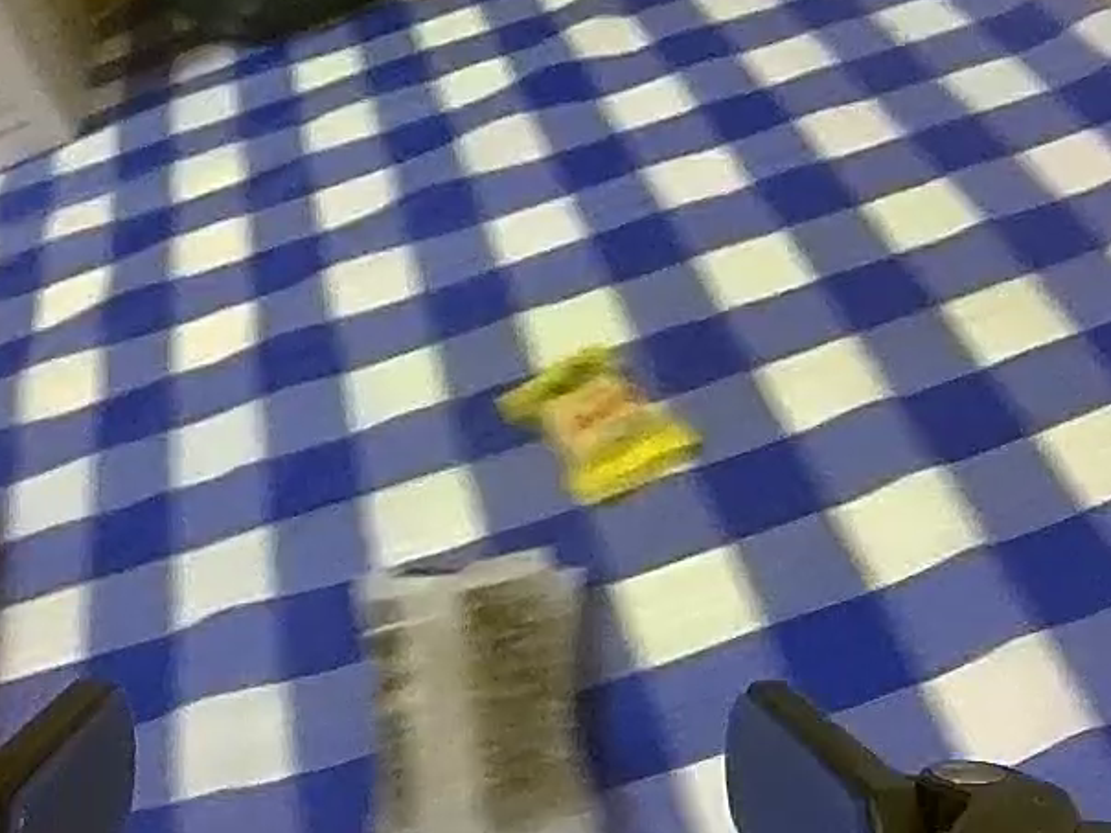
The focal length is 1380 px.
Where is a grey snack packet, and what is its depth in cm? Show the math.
Pixel: (482, 762)
Edge pixels: (375, 742), (582, 731)
Size in the image = sqrt((582 - 375)**2 + (742 - 731)**2) = 207 px
True size ~ 4.3 cm
Depth = focal length * true size / size in the image = 1380 * 4.3 / 207 = 28.7 cm
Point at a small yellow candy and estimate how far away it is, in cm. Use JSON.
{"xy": [602, 416], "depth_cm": 35.6}
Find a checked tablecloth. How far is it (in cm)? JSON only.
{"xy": [1080, 284], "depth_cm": 34.9}
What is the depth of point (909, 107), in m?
0.435
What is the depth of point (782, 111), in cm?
45.7
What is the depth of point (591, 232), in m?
0.431
